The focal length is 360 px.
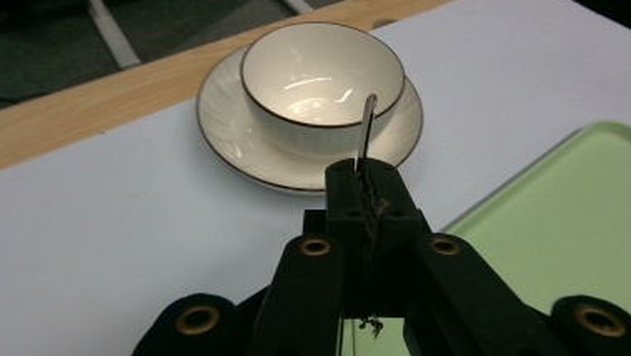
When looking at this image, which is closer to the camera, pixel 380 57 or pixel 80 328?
pixel 80 328

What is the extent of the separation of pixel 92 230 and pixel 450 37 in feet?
1.337

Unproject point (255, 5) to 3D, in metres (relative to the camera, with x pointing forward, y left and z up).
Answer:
(1.578, 0.260, 0.751)

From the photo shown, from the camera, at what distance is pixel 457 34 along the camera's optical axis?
0.425 m

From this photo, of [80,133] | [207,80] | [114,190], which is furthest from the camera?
[80,133]

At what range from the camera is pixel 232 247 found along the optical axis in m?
0.247

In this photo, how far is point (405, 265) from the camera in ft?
0.269

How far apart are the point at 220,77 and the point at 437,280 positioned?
285mm

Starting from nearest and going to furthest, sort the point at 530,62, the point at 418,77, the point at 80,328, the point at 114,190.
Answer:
1. the point at 80,328
2. the point at 114,190
3. the point at 418,77
4. the point at 530,62

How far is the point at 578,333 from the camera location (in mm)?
54

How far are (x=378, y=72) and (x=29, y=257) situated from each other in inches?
10.63

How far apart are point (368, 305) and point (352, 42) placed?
0.241 metres

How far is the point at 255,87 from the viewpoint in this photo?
262mm

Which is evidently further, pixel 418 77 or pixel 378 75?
pixel 418 77

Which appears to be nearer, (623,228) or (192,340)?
(192,340)

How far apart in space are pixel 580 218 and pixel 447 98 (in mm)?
155

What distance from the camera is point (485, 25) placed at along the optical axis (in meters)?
0.442

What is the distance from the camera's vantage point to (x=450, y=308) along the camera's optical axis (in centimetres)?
5.8

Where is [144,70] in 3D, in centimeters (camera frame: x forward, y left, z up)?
(37.9, 17.8, 11.2)

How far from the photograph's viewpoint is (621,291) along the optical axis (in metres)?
0.243

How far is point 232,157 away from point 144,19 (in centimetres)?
149.2

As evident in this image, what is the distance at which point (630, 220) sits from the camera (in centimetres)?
28.0

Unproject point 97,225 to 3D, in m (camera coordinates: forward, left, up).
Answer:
(0.250, 0.149, -0.033)
